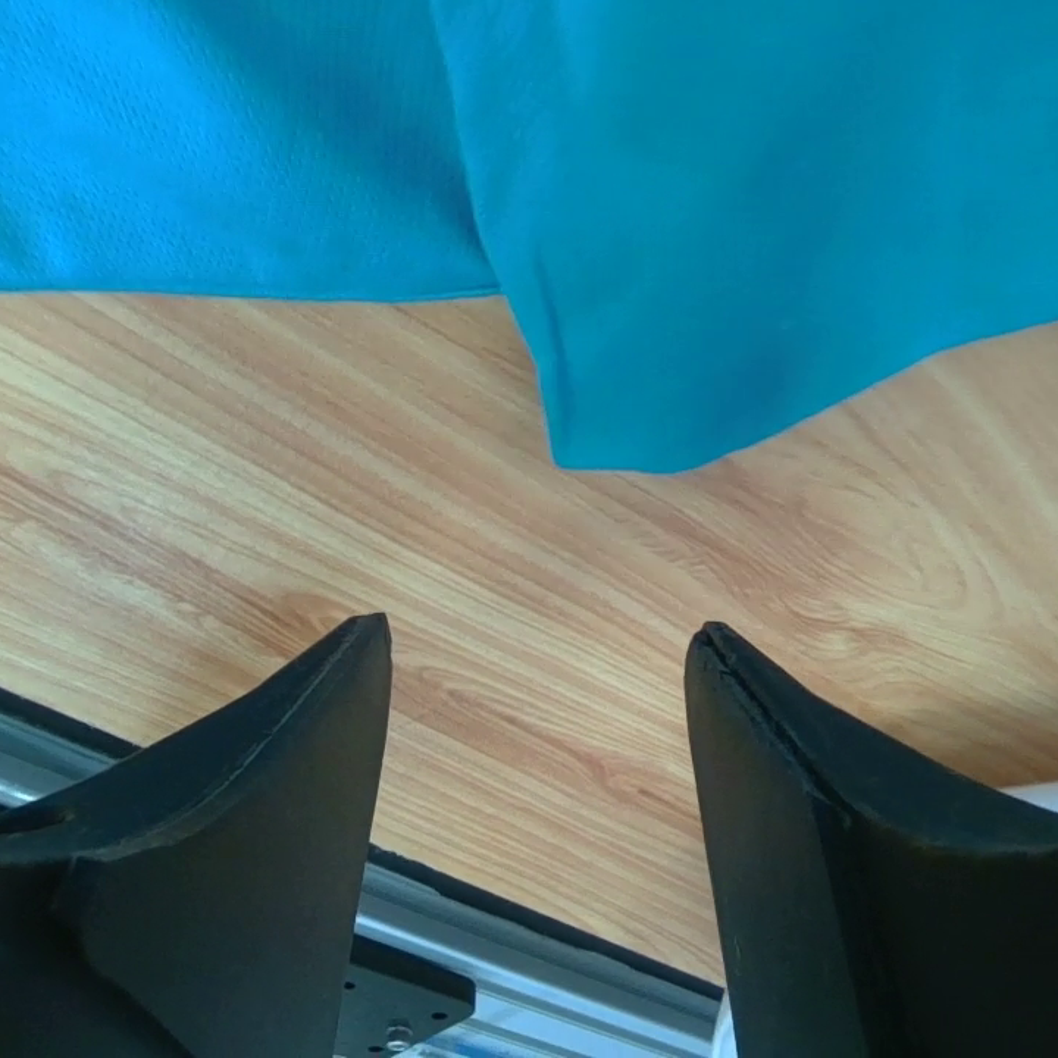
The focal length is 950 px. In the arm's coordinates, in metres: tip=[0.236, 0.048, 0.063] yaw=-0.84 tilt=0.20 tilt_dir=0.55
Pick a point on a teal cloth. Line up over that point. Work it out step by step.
Teal cloth: pixel (781, 193)
Going straight down, the gripper lands at: (525, 445)
Gap right in the image ≈ 0.044 m
Gap up in the image ≈ 0.051 m
Image right, in the arm's axes = (cos(yaw), sin(yaw)) = (cos(-0.84), sin(-0.84)) = (0.667, -0.745)
Image up, in the arm's axes = (-sin(yaw), cos(yaw)) = (0.745, 0.667)
Move = gap right × image right + gap up × image up = 0.044 × (0.667, -0.745) + 0.051 × (0.745, 0.667) = (0.067, 0.001) m
Target = tip + move = (0.236, 0.048) + (0.067, 0.001) = (0.303, 0.049) m
Length of the move = √(0.067² + 0.001²) = 0.067 m
Lined up already (within 0.02 m)? 0.067 ≥ 0.02, so no
